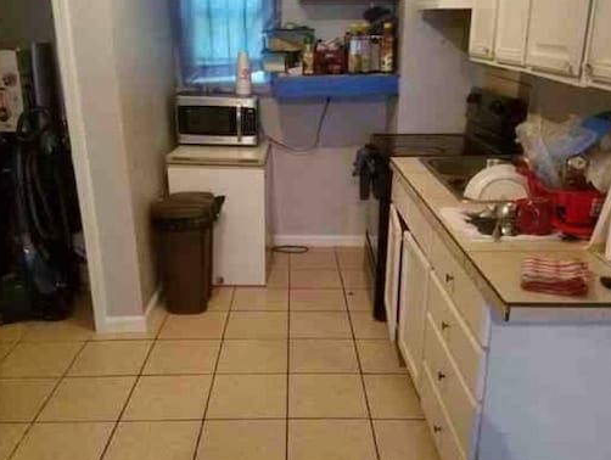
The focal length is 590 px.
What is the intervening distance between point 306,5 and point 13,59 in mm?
1673

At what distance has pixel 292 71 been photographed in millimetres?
3499

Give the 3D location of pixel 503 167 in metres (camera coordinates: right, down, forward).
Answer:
(0.71, -0.22, 2.13)

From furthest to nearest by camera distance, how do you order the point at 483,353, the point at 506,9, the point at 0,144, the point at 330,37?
the point at 330,37, the point at 0,144, the point at 506,9, the point at 483,353

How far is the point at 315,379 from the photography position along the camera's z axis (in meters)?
2.58

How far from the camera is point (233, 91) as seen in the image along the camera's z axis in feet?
12.0

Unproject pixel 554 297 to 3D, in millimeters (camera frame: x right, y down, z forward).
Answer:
(566, 154, 1353)

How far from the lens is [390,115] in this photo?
3.70 metres

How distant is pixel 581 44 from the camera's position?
1639 mm

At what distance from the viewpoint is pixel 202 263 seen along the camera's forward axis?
3.14 metres

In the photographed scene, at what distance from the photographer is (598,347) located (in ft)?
4.60

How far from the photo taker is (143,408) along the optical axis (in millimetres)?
2392

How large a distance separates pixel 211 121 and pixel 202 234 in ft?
2.57

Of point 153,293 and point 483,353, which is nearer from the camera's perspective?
point 483,353

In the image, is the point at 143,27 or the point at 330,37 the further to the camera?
the point at 330,37

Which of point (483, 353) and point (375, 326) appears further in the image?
point (375, 326)

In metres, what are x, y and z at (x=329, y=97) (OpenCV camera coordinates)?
(0.15, -0.84, 3.77)

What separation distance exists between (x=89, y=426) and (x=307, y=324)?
117cm

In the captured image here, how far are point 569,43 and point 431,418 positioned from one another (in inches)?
49.6

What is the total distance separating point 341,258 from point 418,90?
3.98ft

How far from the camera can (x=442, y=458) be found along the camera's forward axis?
1903 millimetres

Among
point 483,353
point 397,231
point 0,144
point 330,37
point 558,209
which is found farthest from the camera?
point 330,37

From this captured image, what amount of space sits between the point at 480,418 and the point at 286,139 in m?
2.68
